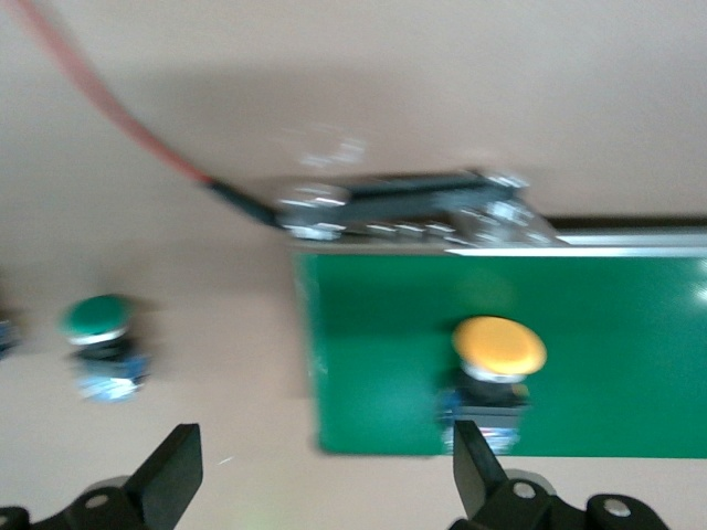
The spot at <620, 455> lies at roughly 271 millimeters from the camera.
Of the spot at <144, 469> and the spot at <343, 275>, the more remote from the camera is the spot at <343, 275>.
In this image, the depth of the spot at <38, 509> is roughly 446 millimeters.
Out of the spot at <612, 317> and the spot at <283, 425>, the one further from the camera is the spot at <283, 425>.
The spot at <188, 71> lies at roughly 237 millimeters from the camera.
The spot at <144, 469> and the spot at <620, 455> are 281 millimeters apart.
